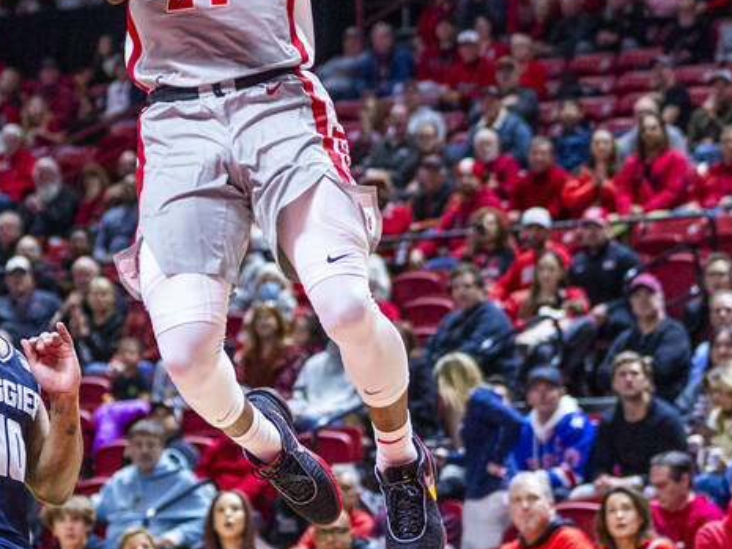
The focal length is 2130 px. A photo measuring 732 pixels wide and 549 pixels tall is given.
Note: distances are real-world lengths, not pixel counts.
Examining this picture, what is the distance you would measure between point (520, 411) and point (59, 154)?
817 centimetres

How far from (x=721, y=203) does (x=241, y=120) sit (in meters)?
8.87

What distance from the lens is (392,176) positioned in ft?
51.2

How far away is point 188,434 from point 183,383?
8.32 meters

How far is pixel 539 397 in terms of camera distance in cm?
1135

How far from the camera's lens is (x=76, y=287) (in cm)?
1449

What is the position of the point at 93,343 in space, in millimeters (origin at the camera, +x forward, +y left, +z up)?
(14106, 1810, -460)

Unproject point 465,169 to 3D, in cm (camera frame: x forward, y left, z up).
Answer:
(1501, -70, 74)

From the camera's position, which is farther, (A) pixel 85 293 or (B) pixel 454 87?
(B) pixel 454 87

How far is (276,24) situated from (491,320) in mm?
7125

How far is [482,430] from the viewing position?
10766mm

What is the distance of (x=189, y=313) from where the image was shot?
524 centimetres

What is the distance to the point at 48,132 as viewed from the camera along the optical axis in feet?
62.6

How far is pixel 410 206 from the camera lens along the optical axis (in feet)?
50.1

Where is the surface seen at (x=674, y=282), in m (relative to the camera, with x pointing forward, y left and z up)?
(13.46, -1.94, -0.05)

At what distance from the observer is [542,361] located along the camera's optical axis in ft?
40.1

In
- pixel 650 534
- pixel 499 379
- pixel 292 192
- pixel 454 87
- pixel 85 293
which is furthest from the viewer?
pixel 454 87

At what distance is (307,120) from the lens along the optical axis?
210 inches

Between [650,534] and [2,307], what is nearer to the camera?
[650,534]

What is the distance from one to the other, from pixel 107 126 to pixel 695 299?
8609 mm

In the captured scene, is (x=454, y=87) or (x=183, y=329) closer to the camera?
(x=183, y=329)

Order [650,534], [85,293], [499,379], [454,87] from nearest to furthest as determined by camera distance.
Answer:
1. [650,534]
2. [499,379]
3. [85,293]
4. [454,87]

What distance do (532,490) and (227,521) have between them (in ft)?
5.19
